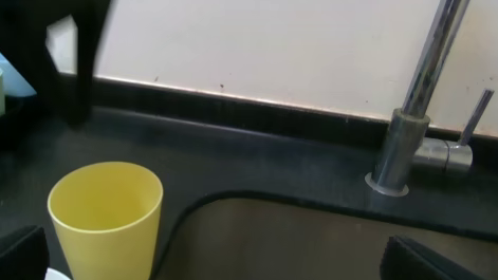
If someone looks at this photo as it is, which side, left or right, should they search for the faucet at (431, 74)?
right
I want to add a text label beside the faucet at (431, 74) on its side facing the gripper. Should it go to the left or right of the faucet at (431, 74)?
left
